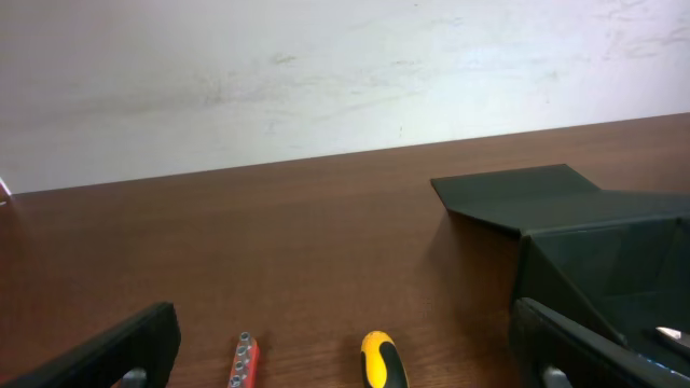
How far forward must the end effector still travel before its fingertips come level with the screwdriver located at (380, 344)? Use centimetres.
10.8 centimetres.

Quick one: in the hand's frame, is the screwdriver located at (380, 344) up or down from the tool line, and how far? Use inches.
Down by 5.3 inches.

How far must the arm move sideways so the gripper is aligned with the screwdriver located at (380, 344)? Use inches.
Right by 1.0 inches.

